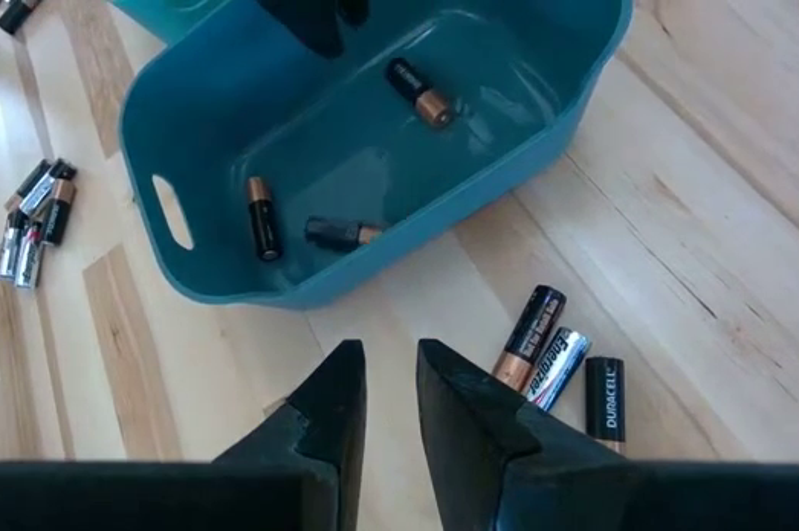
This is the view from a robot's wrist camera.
Question: After img = np.flipud(img), which side of the black-and-copper battery at (433, 107) is the silver battery at (562, 357) on, left or right?
Answer: right

Question: If a cursor moved straight across the picture from right to left, would it pass the silver battery at (562, 357) before the black-and-copper battery at (433, 107)?
Answer: yes

Question: Taking image rows numbered from the top, is the row of the silver battery at (562, 357) minus the row of the black-and-copper battery at (433, 107) positive or negative?
Answer: positive

